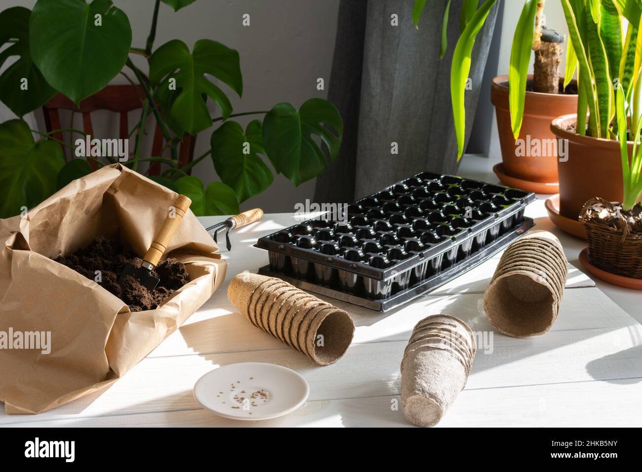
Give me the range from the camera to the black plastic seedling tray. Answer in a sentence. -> The estimated depth of the black plastic seedling tray from the camera is 1.42 m.
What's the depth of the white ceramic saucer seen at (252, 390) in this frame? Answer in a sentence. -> From where the picture was taken, the white ceramic saucer seen at (252, 390) is about 1.20 m away.
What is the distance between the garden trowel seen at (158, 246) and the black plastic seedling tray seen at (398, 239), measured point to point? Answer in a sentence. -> As the crow flies, the garden trowel seen at (158, 246) to the black plastic seedling tray seen at (398, 239) is 0.34 m.
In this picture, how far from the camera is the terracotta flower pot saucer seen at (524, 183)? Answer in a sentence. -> The terracotta flower pot saucer seen at (524, 183) lies at roughly 1.90 m from the camera.
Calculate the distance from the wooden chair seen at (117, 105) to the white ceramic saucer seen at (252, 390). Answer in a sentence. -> Measured point to point, the wooden chair seen at (117, 105) and the white ceramic saucer seen at (252, 390) are 1.40 m apart.
